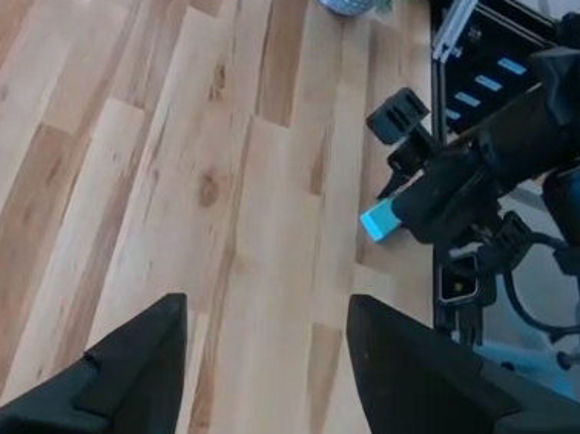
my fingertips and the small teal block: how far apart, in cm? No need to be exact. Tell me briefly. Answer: Something like 41 centimetres.
